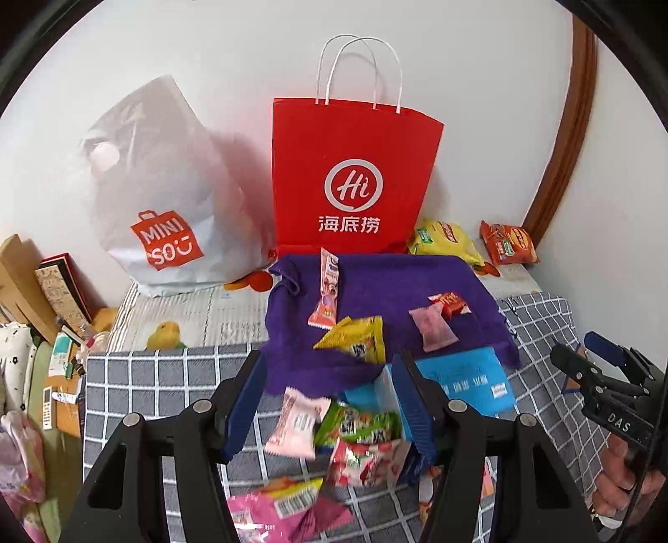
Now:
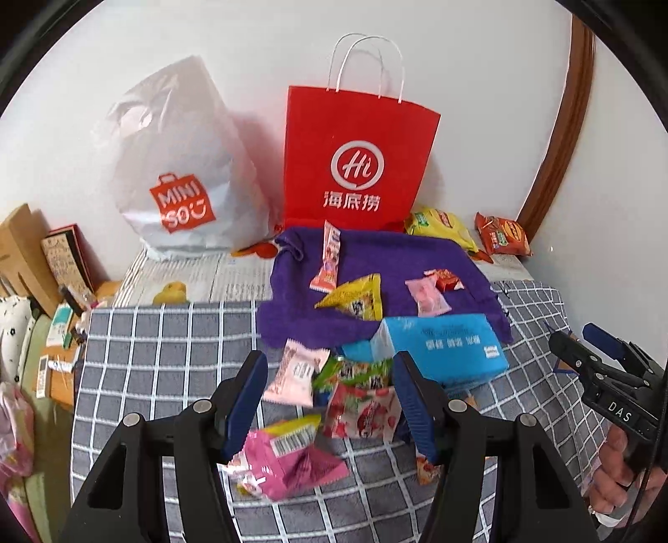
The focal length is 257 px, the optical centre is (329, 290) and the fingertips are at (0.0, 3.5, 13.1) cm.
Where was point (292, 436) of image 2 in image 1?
[295, 498]
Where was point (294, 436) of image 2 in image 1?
[297, 497]
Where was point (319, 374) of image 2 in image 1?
[320, 424]
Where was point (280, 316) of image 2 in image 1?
[277, 362]
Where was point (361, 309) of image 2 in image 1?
[363, 352]
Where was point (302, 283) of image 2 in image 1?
[299, 320]
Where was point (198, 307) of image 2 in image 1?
[192, 353]
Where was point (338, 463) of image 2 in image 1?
[342, 511]
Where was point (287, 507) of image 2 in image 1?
out of view
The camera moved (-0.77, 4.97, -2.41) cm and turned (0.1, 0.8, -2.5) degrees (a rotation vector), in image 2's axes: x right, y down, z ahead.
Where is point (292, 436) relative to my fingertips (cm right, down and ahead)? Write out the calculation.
Match in image 1: (295, 498)
Lens distortion: too large to triangulate
Estimated depth: about 17.5 cm
Right of the camera: about -2.8 cm
Down from the camera: about 11.3 cm
From the fingertips = (right, down, depth) - fingertips = (-2.8, 11.3, 17.5) - (0.0, 3.5, 13.1) = (-2.8, 7.8, 4.4) cm
Between the fingers? no
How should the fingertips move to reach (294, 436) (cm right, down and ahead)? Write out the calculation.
Match in image 1: (297, 497)
Lens distortion: too large to triangulate
Estimated depth: about 17.6 cm
Right of the camera: about -2.7 cm
Down from the camera: about 11.3 cm
From the fingertips = (right, down, depth) - fingertips = (-2.7, 11.3, 17.6) - (0.0, 3.5, 13.1) = (-2.7, 7.8, 4.5) cm
Between the fingers? no
